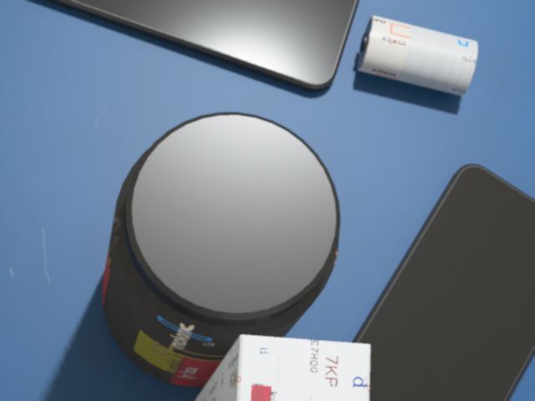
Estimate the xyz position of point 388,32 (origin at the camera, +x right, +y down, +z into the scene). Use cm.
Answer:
(5.5, -7.6, 62.8)

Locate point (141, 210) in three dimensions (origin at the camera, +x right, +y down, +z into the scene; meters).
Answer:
(-0.043, 0.003, 0.474)

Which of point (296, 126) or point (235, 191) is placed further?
point (296, 126)

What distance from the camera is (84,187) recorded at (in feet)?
2.011

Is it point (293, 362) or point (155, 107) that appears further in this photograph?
point (155, 107)

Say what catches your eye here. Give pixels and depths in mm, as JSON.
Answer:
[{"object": "battery", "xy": [417, 55], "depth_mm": 628}]

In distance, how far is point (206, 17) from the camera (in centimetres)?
63.6

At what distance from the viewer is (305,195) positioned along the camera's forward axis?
484mm

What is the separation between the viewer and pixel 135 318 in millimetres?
519

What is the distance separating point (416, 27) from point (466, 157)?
64 mm

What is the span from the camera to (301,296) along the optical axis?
1.560ft

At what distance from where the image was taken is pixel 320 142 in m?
0.636

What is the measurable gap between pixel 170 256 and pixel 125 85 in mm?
177

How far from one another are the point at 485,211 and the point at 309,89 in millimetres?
97

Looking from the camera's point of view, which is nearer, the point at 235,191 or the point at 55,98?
the point at 235,191

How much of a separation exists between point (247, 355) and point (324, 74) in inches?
9.53

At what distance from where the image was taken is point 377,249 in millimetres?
625

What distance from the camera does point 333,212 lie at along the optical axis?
1.589 ft
